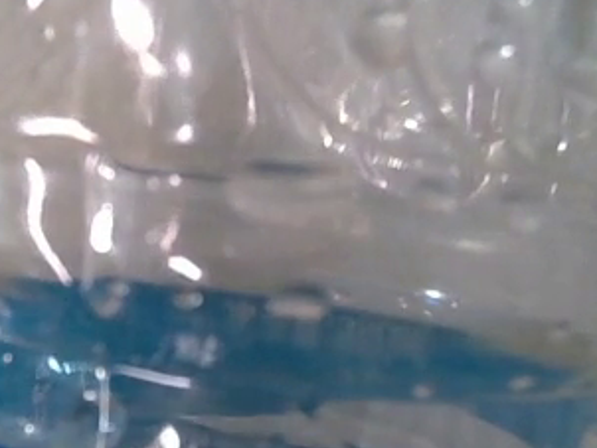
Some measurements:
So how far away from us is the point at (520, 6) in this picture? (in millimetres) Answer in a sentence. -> That's 129 mm.
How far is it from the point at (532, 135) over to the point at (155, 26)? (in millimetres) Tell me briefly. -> Straight line: 61 mm.
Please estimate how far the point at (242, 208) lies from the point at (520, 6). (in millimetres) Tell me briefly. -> Just about 55 mm.
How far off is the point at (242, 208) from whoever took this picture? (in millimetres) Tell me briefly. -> About 118 mm.
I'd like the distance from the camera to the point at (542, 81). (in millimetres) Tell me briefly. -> About 130 mm from the camera.
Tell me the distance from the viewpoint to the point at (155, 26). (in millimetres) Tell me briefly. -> Approximately 115 mm.
